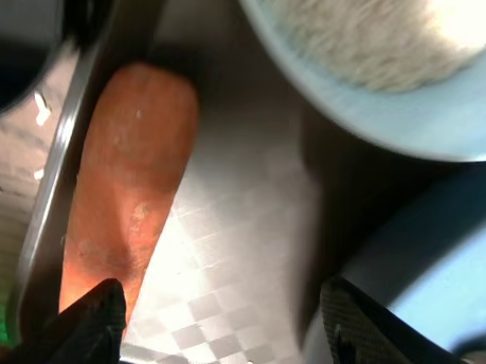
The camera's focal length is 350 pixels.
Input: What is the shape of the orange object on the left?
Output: Long and tapered, with blunt ends
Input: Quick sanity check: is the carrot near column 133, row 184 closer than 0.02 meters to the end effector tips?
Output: Nope
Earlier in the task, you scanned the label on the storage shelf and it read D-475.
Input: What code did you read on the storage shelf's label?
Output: D-475
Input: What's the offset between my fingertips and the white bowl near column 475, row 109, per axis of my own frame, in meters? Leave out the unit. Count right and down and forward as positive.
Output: (0.068, -0.048, 0.018)
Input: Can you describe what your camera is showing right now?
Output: A close-up view shows an orange, carrot-like object lying on a grey surface beside a raised edge, with pale bluish rounded dishes on the right and dark gripper tips at the bottom.
